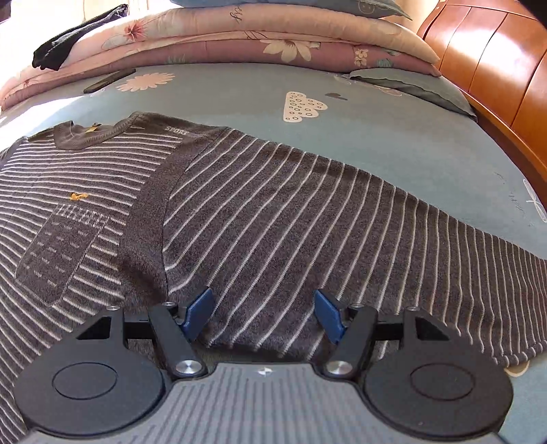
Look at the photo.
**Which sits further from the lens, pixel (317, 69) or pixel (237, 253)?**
pixel (317, 69)

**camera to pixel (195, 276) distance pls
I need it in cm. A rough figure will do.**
16

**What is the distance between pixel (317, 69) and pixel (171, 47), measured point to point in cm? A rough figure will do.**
43

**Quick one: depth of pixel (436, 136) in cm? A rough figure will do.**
36

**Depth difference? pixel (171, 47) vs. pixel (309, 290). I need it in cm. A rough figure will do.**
40

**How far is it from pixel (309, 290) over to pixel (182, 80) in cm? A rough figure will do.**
53

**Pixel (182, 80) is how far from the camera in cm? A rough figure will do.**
47

